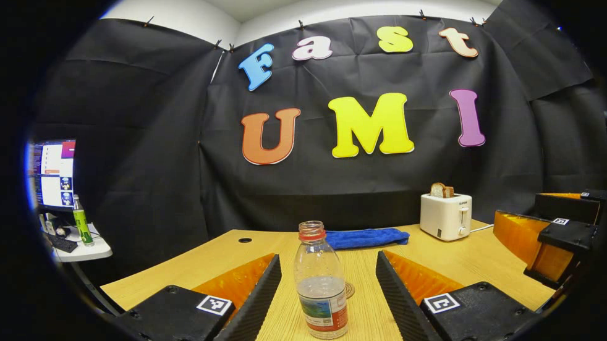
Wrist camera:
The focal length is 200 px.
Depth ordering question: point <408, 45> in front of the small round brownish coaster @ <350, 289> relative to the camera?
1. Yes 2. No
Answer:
2
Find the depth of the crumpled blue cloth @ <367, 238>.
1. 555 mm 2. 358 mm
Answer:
1
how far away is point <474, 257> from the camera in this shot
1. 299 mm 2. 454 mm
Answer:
1
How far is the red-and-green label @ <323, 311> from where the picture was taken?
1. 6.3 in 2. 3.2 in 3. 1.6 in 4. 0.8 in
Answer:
1
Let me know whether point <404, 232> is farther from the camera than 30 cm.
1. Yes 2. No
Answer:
1
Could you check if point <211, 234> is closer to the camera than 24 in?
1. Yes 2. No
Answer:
2
